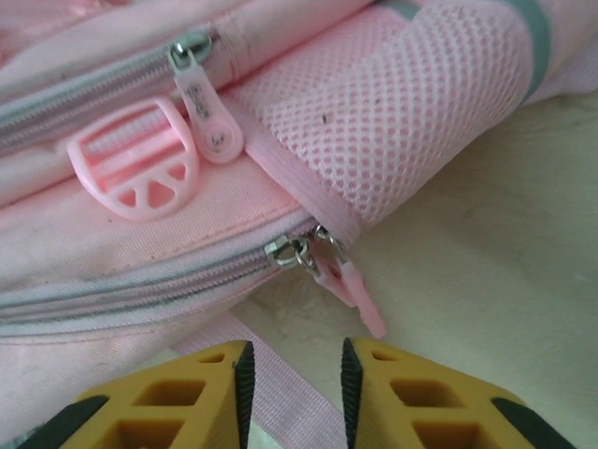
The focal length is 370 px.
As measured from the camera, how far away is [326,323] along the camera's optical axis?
204 mm

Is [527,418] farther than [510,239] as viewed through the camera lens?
No

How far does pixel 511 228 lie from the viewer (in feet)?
0.550

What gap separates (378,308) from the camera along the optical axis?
0.621 ft

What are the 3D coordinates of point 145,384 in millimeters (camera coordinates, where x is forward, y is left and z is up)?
(67, 29, -30)

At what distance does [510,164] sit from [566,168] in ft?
0.075

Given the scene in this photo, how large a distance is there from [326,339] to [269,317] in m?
0.043

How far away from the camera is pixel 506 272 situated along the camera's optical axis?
0.162 m

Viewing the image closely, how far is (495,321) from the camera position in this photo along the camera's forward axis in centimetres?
15.8

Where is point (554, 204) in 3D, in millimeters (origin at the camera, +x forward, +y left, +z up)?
(161, -113, 9)

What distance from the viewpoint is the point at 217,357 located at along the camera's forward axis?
0.081 m

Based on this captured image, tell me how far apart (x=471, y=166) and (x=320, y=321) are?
11.6cm

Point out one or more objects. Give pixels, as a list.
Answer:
- loose pink strap (280, 398)
- backpack (140, 248)

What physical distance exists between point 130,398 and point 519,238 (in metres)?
0.166

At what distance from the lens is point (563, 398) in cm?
13.8

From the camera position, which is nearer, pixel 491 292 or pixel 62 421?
pixel 62 421

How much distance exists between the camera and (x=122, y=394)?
0.064 m
